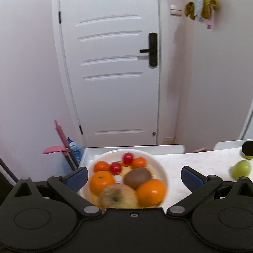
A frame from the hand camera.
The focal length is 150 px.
Quick one: depth of the white door at (115, 77)? A rough figure will do.
1146 mm.
Quick one: depth of the white bowl at (156, 165)? A rough figure will do.
333 mm.
Quick one: depth of the spot at (185, 175)? A rough figure will do.
124 mm.
Quick one: depth of the brown kiwi at (137, 177)? A rough figure will do.
292 mm.
